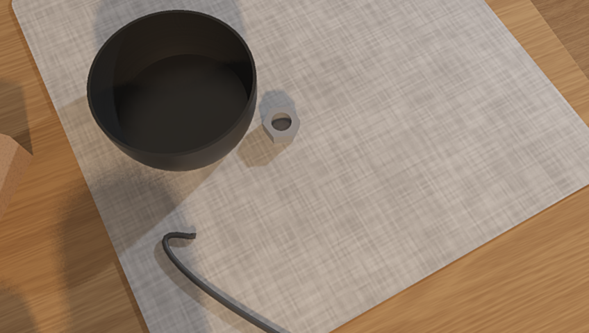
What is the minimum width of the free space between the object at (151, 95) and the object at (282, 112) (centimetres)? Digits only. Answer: 0.9
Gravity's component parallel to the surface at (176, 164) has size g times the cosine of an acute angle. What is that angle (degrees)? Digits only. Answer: 4
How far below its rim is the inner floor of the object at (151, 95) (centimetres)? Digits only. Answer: 4.7
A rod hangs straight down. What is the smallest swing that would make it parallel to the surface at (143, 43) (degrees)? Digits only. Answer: 8
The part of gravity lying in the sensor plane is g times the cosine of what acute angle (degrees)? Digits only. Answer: 69
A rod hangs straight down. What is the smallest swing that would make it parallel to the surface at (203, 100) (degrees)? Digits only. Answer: 90
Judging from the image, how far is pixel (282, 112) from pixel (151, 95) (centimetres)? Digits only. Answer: 11.1
